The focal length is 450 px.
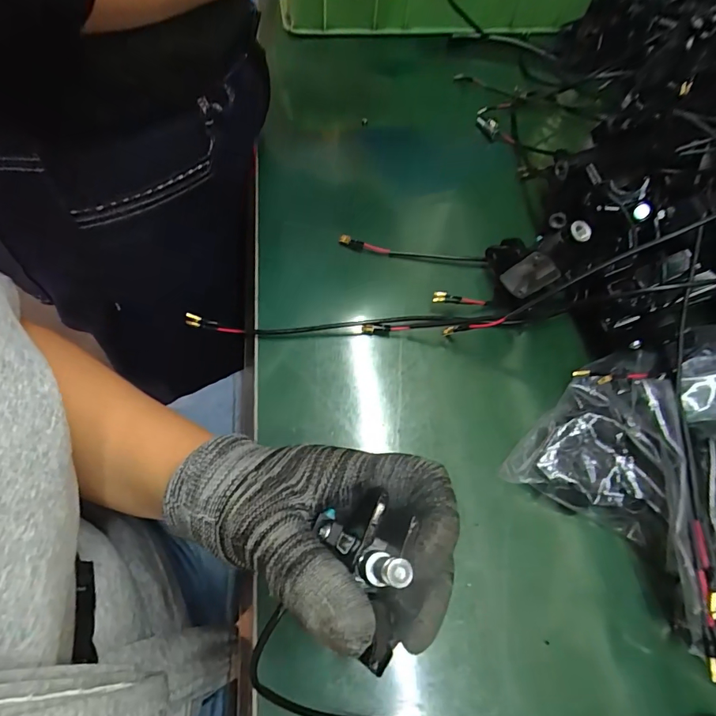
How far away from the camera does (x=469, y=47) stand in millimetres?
628

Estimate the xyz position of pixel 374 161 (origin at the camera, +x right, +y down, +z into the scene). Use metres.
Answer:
(0.023, -0.261, 0.593)

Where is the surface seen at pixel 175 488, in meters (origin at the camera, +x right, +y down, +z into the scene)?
(-0.090, 0.065, 0.220)

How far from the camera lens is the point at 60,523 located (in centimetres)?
17.3

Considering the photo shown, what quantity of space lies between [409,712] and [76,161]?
0.376m

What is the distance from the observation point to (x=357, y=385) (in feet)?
1.055

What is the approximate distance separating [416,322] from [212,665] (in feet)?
0.880

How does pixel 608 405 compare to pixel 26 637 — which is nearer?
pixel 26 637

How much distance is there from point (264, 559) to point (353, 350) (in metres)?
0.185

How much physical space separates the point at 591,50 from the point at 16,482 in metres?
0.766

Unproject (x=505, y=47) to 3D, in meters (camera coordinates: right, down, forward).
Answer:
(0.210, -0.443, 0.635)

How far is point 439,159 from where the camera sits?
55.6 cm

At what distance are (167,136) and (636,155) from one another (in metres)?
0.362

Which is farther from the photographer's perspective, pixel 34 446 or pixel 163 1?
pixel 163 1

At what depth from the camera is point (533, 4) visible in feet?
2.079

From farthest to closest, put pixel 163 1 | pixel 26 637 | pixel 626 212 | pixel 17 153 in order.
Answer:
pixel 626 212 → pixel 163 1 → pixel 17 153 → pixel 26 637

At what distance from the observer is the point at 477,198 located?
554mm

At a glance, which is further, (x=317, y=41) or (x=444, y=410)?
(x=317, y=41)

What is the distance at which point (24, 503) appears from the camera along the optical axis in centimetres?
15.9

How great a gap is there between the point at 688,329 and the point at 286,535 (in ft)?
1.032

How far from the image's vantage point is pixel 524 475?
27.9 centimetres

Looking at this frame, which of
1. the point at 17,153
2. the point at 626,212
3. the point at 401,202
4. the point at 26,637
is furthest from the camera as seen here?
the point at 401,202

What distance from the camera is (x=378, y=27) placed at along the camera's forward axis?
60.8 centimetres
